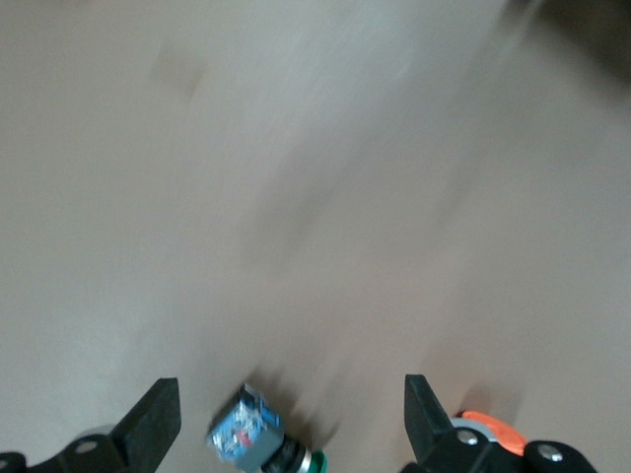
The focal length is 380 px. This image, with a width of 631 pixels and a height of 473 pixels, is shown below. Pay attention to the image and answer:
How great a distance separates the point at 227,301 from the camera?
25.5cm

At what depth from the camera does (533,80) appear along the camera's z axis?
273 millimetres

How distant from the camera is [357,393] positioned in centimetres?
27.3

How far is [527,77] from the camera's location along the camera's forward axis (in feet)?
0.892

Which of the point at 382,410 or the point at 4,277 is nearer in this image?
the point at 4,277

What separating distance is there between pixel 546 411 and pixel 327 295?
7.83 inches

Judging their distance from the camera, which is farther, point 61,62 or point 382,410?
point 382,410

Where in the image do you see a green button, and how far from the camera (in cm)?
(257, 439), 23.5 cm

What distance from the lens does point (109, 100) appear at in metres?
0.235

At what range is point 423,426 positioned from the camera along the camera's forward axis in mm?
122

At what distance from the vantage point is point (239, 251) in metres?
0.253

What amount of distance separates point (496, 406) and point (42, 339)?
32.1cm

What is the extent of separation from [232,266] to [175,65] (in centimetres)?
13.3

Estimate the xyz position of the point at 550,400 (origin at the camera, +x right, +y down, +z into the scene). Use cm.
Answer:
(18.1, 12.5, 29.5)

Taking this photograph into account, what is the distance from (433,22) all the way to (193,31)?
15.9 centimetres

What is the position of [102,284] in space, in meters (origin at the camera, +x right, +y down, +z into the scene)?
(-0.139, 0.028, 0.243)

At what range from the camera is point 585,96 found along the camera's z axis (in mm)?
279

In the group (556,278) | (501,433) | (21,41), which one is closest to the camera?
(21,41)
